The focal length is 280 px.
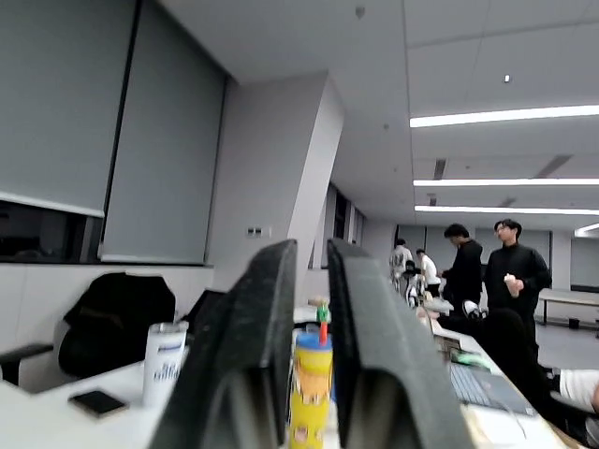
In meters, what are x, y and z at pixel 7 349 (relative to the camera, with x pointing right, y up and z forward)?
(-1.446, -0.543, 1.359)

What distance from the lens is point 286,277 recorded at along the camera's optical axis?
0.074 m

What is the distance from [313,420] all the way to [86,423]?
45.2cm

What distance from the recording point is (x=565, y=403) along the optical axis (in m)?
1.041

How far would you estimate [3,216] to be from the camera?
144.9cm

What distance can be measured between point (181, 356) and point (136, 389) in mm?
160

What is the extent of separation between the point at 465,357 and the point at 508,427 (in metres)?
0.531

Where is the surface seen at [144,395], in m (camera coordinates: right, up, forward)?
(-0.372, -0.366, 0.663)

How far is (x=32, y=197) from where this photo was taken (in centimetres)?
154.1

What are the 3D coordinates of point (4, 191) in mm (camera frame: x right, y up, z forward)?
(-1531, 236, 1432)

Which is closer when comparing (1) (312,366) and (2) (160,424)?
(2) (160,424)

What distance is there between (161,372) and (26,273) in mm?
1319

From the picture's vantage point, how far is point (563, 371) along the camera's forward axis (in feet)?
4.235

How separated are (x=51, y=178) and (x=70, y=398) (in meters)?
1.504

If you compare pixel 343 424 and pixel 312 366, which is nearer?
pixel 343 424

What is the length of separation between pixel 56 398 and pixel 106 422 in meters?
0.178

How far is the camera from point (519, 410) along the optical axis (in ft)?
2.553

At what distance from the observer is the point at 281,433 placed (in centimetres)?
6.1

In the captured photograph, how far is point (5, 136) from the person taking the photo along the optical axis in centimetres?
141.6

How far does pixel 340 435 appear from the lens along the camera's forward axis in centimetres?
6.2

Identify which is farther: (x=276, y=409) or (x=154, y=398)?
(x=154, y=398)
